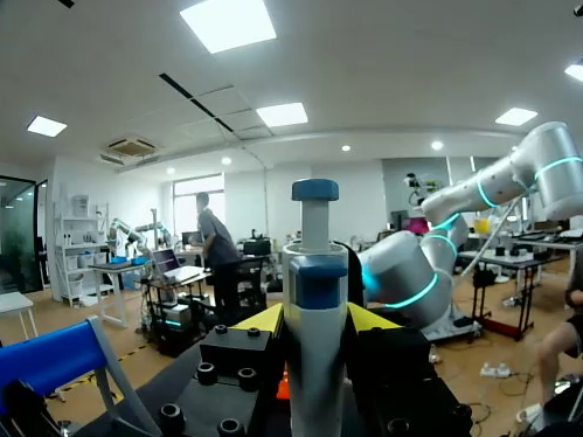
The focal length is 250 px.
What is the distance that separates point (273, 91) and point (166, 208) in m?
4.72

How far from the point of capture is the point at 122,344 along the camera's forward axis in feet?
6.29

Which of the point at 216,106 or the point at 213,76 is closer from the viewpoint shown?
the point at 213,76

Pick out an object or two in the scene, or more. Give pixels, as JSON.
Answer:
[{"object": "pipette", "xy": [316, 365]}]

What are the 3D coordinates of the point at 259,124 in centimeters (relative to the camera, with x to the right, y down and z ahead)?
(-47.6, -136.3, 341.9)

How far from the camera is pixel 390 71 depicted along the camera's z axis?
2091 mm

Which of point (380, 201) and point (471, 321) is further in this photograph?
point (380, 201)

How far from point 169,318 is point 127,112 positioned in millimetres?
2463

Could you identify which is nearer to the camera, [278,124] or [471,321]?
[471,321]

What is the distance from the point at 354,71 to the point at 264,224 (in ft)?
12.71

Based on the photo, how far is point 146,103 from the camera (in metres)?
2.29

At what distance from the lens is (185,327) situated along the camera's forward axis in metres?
2.32

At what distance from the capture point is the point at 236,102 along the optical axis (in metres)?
2.68

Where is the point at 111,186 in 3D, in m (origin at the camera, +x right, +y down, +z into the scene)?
(-3.844, -0.646, 4.226)

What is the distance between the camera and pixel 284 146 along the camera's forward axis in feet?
13.93

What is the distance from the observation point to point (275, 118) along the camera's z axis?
3155mm

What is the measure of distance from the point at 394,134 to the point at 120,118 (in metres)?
4.12

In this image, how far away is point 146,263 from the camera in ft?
8.66
